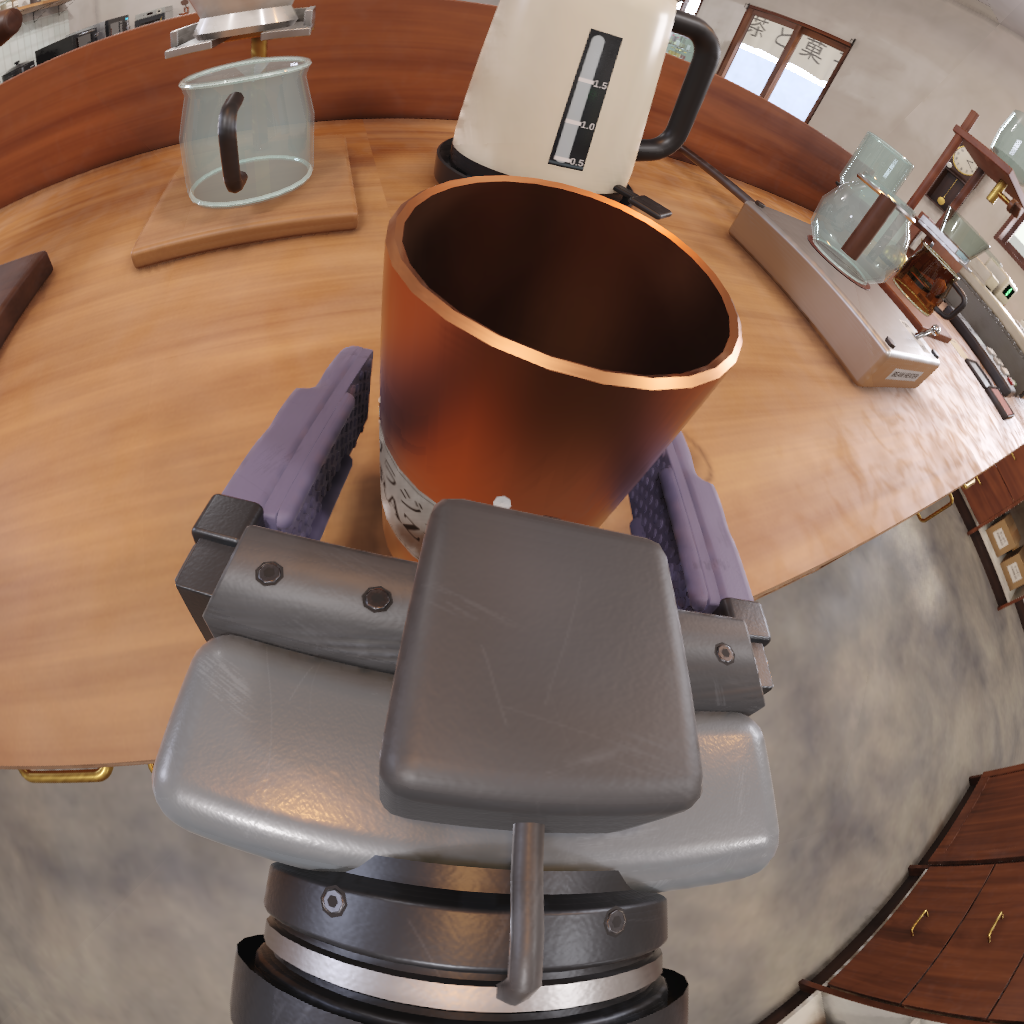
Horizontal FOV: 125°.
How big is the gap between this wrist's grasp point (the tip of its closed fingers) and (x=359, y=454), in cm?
7.1

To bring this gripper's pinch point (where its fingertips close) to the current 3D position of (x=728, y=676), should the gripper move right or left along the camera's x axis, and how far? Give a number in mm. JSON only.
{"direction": "right", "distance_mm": 39}

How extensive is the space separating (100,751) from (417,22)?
25.07 inches

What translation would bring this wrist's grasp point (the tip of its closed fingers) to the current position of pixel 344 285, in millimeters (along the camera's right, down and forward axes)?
(-95, -97, 81)

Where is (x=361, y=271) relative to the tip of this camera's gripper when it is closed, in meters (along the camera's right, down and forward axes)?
(-0.089, -0.111, 0.089)

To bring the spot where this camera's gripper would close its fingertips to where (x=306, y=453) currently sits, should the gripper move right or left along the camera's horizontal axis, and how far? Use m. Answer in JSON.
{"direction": "left", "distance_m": 0.046}

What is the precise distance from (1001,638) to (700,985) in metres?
2.46

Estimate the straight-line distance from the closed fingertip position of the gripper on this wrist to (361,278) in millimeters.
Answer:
160

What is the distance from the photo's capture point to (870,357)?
307 millimetres

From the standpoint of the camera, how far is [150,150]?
30.2 centimetres

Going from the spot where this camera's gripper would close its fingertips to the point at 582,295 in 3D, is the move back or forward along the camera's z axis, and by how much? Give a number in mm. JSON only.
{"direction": "back", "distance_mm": 30}

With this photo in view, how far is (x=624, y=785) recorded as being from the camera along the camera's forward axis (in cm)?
3.7

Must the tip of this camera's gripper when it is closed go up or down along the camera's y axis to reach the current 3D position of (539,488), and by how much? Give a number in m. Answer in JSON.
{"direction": "down", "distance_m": 0.028}

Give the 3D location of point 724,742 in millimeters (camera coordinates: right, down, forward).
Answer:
(34, 37, 63)

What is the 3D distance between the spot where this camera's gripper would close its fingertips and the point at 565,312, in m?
0.04

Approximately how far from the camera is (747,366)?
288 millimetres

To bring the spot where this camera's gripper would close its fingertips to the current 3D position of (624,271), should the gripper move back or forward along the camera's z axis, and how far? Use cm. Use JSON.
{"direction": "back", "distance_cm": 4.3}

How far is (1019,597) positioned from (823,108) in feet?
11.94

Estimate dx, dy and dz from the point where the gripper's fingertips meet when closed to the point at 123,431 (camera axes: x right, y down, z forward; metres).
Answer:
(-0.180, -0.005, 0.009)

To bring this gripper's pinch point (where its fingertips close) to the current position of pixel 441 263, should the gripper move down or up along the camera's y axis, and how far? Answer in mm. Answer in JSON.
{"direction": "up", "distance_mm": 30}
